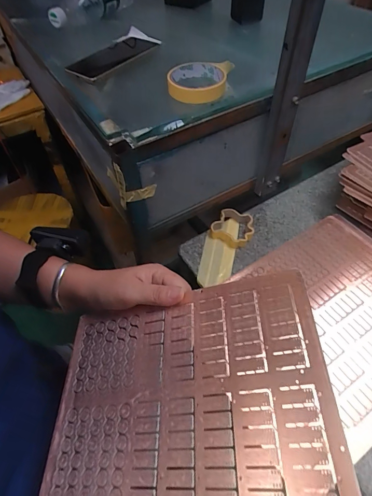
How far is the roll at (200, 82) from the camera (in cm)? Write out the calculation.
Edges: (168, 71), (233, 69)
True size ≈ 9.6 cm
Size in the image = √((233 − 168)² + (71 − 69)²) = 65 px
Focal length ≈ 320 px
Depth = focal length × true size ÷ size in the image = 320 × 9.6 ÷ 65 = 47.3 cm
